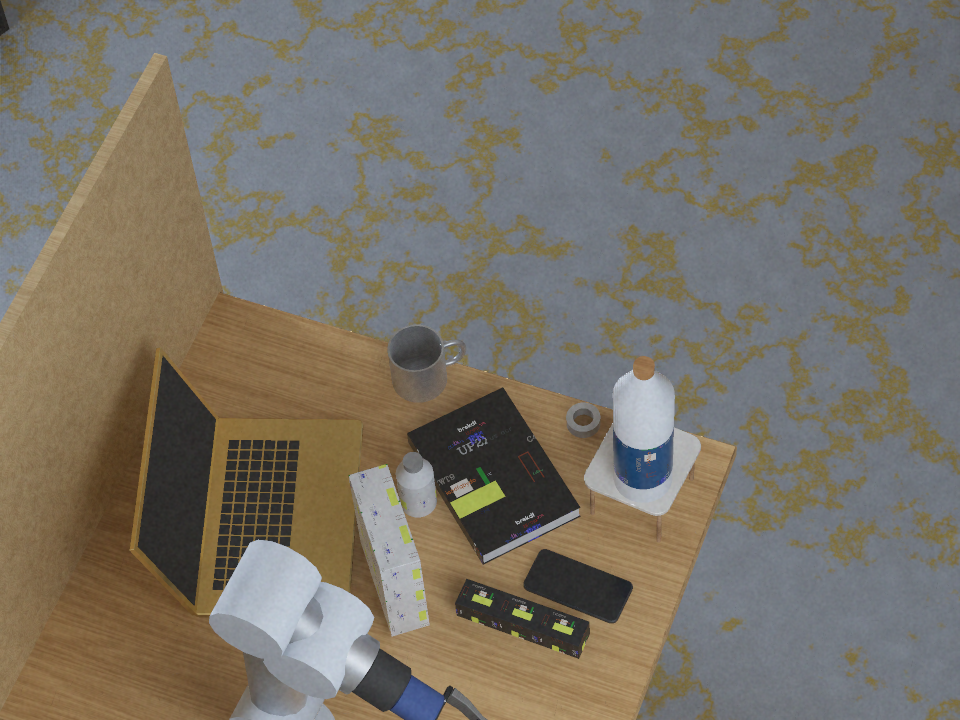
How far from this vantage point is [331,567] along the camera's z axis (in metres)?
3.853

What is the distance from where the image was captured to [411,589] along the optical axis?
3.696m

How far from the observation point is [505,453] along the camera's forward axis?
3927 millimetres

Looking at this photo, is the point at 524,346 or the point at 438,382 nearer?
the point at 438,382

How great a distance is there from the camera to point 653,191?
501.3 centimetres

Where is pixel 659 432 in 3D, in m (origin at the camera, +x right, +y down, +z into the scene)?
(0.255, 0.103, 3.620)

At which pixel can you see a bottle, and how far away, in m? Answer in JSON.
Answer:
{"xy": [643, 432], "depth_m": 3.609}

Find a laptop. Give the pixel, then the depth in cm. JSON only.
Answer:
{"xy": [238, 491], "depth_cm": 393.3}

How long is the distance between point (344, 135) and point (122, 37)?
545mm

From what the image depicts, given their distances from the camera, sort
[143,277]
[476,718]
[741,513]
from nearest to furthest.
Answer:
[476,718]
[143,277]
[741,513]

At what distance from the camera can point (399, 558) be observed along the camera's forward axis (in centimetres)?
363.5

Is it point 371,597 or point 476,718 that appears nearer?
point 476,718

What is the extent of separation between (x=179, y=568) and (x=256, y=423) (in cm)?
31.2

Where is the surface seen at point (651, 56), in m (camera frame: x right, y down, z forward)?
(0.350, -0.619, 5.197)

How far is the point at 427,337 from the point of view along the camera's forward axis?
400.9cm

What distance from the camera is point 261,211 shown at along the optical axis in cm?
503.5

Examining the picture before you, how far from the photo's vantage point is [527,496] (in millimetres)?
3884

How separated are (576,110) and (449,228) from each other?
1.249 feet

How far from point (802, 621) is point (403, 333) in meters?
0.987
